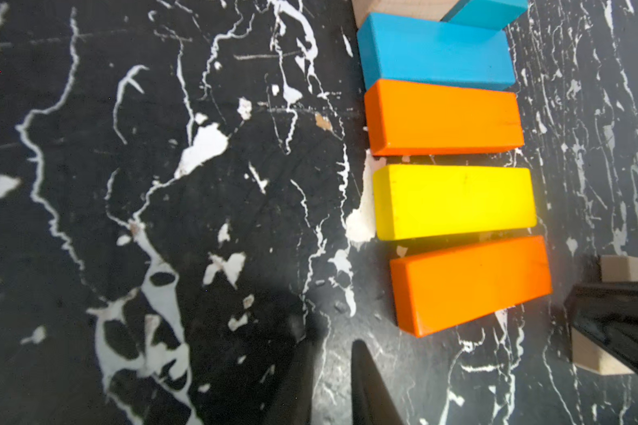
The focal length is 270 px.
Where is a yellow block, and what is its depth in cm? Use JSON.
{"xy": [430, 199], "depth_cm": 11.6}
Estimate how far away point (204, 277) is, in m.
0.097
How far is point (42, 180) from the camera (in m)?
0.084
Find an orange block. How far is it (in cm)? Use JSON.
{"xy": [454, 285], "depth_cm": 11.6}
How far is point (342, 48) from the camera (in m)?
0.130
